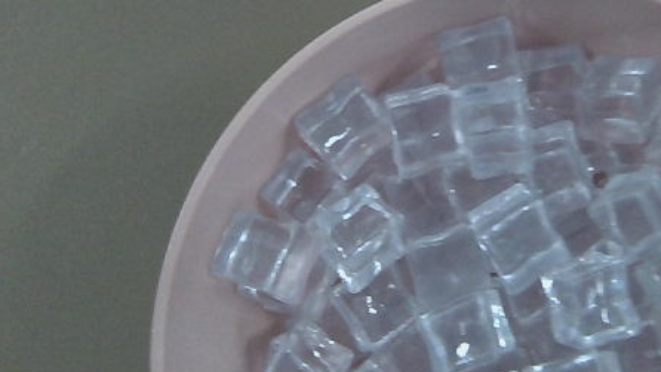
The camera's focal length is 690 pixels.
Measured side to side, is the ice near <344, 126> larger than 4 centimeters?
Answer: No
please estimate depth for the ice near <344, 126>
I need it in centimetres. Number only.
Answer: 21.8
